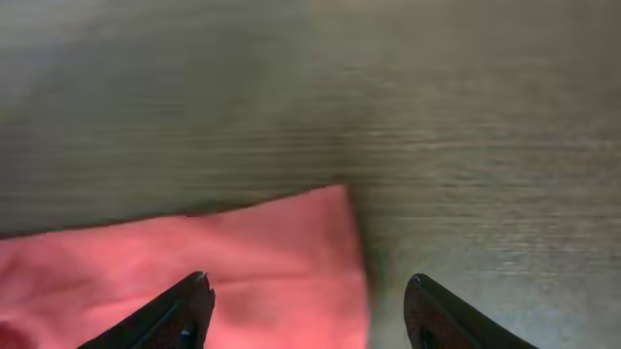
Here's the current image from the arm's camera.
Query: closer one? the spot at pixel [360, 263] / the spot at pixel [31, 156]
Return JSON.
Result: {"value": "spot at pixel [360, 263]"}
Query: What distance separates the spot at pixel [93, 269] from the spot at pixel [194, 228], in centimetres? Return JSON.
Result: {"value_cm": 5.7}
Query: What depth does the camera see the spot at pixel [93, 269] at, in centimetres? Return JSON.
Result: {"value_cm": 15.3}
Query: what is distance of the spot at pixel [374, 222] to the camera
Give it in centimetres. Return JSON.
Result: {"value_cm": 13.4}
Query: For this image, determine the depth of the spot at pixel [194, 228]. Give it in centimetres. Return JSON.
Result: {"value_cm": 14.7}
